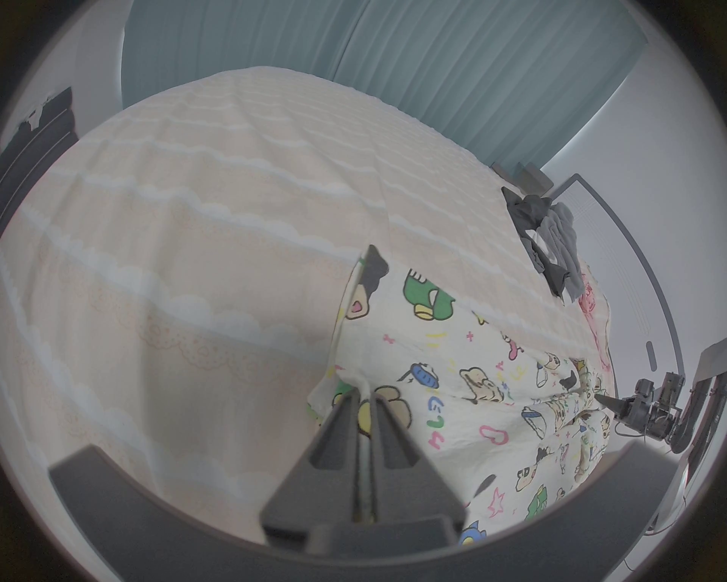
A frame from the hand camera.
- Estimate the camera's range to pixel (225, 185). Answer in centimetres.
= 13.6
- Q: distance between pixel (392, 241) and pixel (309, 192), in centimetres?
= 9.1
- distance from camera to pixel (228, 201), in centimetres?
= 13.0
